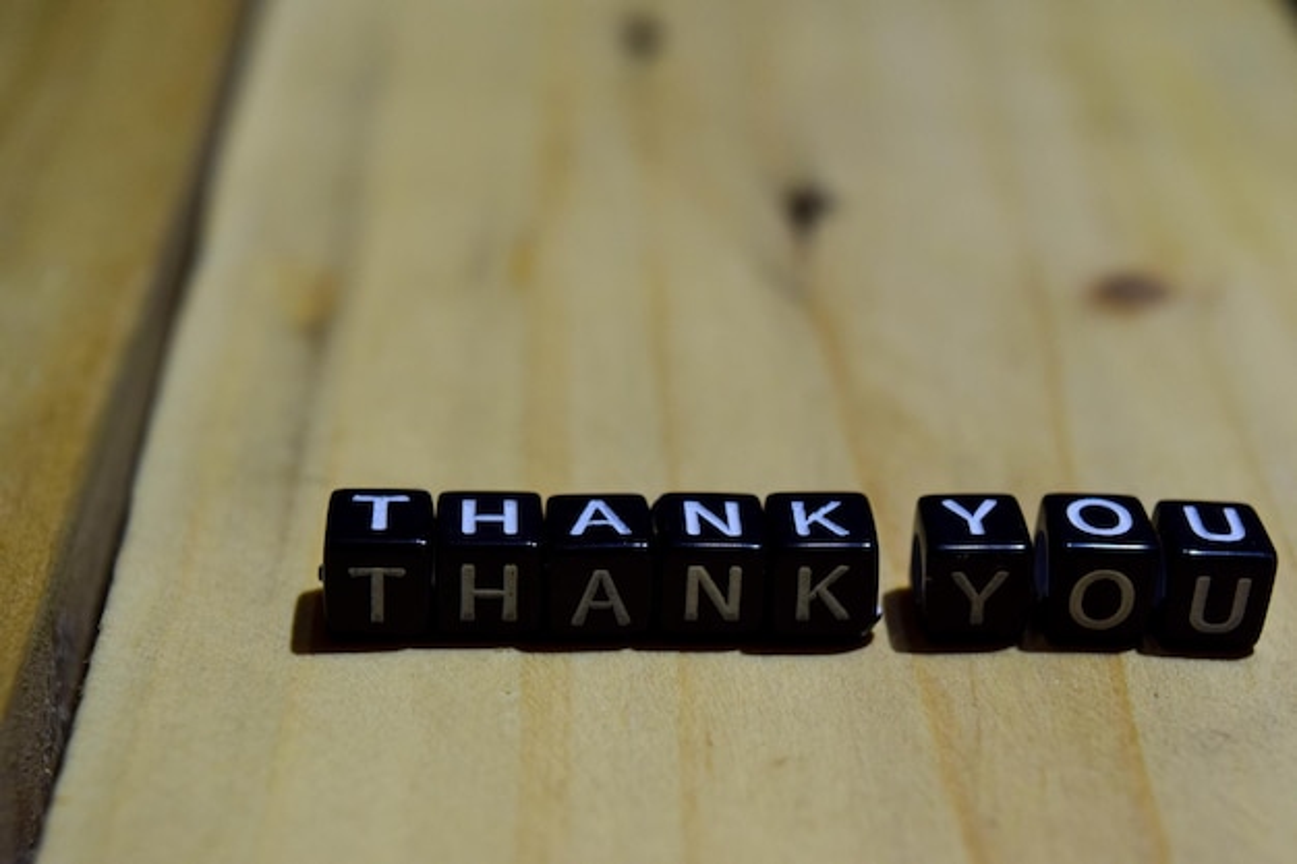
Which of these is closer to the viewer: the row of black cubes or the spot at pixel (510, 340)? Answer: the row of black cubes
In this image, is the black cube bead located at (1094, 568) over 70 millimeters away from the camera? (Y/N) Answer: Y
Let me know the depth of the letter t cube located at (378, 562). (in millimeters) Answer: 153 millimeters
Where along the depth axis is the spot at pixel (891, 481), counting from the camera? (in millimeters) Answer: 170 millimeters
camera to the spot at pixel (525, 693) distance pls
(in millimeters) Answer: 153 millimeters
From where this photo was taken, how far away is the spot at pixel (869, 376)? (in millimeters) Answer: 180 millimeters
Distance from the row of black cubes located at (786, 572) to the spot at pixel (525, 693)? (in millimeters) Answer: 16 millimeters
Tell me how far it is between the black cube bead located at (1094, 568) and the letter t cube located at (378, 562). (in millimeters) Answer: 40 millimeters
